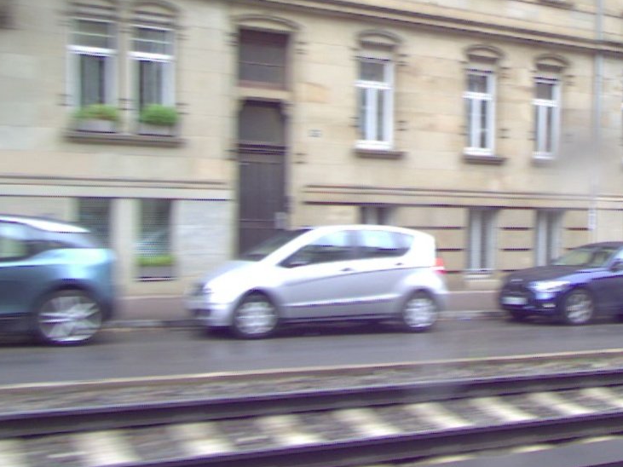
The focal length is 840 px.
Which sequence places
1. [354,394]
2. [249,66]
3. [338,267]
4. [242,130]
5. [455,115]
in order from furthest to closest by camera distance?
[242,130]
[455,115]
[249,66]
[338,267]
[354,394]

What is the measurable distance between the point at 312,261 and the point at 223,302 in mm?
1363

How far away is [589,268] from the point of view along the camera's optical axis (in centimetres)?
1397

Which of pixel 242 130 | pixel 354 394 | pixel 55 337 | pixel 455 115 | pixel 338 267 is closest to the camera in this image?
pixel 354 394

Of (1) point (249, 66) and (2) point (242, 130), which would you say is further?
(2) point (242, 130)

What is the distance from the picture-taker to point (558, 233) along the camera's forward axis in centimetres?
1958

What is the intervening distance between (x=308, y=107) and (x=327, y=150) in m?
0.89

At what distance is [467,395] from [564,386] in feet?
3.84

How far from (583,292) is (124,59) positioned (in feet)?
29.5

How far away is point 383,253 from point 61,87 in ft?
21.3

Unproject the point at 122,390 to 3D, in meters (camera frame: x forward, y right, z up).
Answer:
(6.90, -1.48, -1.20)

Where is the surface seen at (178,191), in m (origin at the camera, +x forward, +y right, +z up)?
(15.82, -2.38, 0.74)

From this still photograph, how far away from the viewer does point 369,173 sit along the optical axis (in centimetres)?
1751

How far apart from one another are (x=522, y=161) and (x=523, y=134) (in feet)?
1.95

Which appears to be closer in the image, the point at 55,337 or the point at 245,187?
the point at 55,337

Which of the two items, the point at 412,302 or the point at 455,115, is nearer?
the point at 412,302

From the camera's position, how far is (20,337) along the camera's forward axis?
11523 millimetres

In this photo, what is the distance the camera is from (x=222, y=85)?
638 inches

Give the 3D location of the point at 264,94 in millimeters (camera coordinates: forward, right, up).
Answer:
(16744, -864, 2619)

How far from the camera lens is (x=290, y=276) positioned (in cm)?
1184

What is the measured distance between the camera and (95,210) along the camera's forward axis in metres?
16.0

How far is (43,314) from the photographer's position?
10.7m

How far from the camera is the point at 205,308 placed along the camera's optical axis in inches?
468
